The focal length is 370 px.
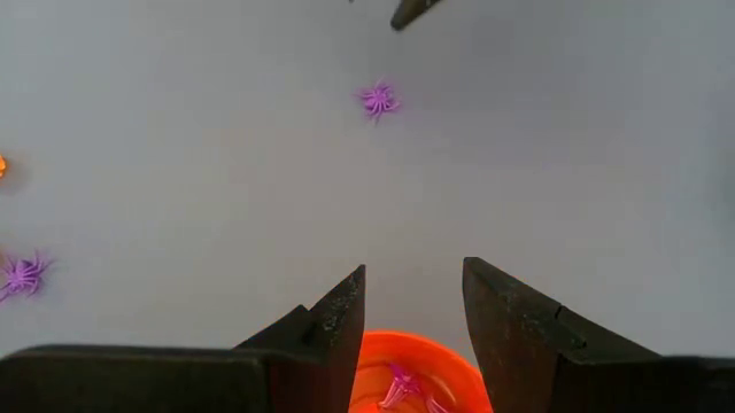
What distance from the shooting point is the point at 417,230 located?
0.23 m

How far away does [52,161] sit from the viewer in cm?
24.6

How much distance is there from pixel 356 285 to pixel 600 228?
0.666 feet

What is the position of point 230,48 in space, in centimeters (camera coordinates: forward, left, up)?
(27.2, 10.4, 11.9)

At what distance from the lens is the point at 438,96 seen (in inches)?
10.13

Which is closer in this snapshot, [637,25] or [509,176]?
[509,176]

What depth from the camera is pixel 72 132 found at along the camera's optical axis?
252mm

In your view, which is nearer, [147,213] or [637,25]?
[147,213]

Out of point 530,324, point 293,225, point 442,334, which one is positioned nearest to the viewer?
point 530,324

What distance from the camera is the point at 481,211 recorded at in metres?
0.23

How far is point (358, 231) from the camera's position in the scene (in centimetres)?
22.8

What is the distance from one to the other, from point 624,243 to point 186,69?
31.5 cm

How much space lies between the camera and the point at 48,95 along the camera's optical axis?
26.1cm

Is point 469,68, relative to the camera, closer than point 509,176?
No

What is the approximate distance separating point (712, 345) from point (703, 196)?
91mm

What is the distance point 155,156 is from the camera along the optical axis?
246 mm

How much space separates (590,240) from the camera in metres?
0.23

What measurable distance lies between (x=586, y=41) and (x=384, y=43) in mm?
149

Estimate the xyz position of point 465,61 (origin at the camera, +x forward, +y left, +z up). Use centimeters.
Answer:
(26.6, -6.8, 10.7)

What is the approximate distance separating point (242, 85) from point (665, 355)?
31.1cm

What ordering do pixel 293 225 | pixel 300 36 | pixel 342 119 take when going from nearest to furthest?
pixel 293 225, pixel 342 119, pixel 300 36

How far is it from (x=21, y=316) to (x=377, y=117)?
24.6 cm

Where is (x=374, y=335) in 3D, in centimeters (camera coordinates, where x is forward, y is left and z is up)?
(16.9, -0.2, -5.7)
